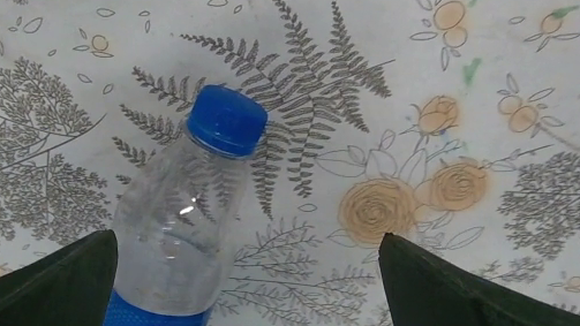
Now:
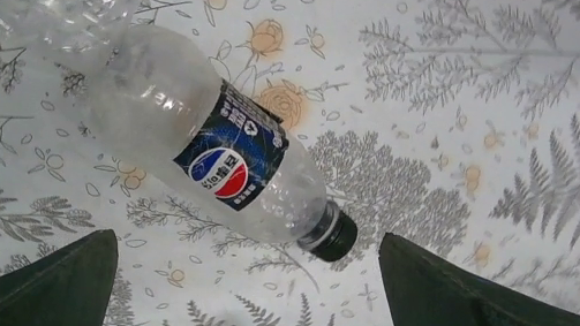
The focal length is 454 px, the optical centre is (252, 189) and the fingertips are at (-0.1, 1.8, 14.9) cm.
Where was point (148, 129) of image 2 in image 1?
out of view
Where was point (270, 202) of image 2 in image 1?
out of view
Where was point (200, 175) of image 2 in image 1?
out of view
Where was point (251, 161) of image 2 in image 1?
out of view
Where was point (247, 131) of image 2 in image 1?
out of view
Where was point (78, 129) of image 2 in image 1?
out of view
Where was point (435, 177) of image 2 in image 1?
out of view
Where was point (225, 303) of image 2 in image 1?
[173, 53]
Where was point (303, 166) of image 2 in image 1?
out of view
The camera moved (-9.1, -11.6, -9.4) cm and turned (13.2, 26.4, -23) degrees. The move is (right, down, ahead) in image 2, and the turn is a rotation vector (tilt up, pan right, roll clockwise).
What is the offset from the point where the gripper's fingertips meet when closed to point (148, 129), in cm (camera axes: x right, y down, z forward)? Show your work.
In image 1: out of view, so can't triangulate
Depth by eye: about 18.7 cm
Right of the camera = (x - centre x) * depth / focal length = (148 - 252) * 18.7 / 454 = -4.3 cm
Down from the camera = (y - centre y) * depth / focal length = (129 - 189) * 18.7 / 454 = -2.5 cm
From the fingertips = (right, down, depth) - fingertips = (-4.3, -2.5, 18.7) - (-0.1, 1.8, 14.9) = (-4.2, -4.3, 3.8) cm
Between the fingers? no
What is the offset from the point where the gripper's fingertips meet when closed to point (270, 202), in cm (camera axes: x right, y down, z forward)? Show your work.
In image 1: out of view, so can't triangulate
Depth by eye: about 21.2 cm
Right of the camera = (x - centre x) * depth / focal length = (270 - 252) * 21.2 / 454 = 0.8 cm
Down from the camera = (y - centre y) * depth / focal length = (202 - 189) * 21.2 / 454 = 0.6 cm
From the fingertips = (right, down, depth) - fingertips = (0.8, 0.6, 21.2) - (-0.1, 1.8, 14.9) = (0.9, -1.2, 6.3) cm
Between the fingers? no
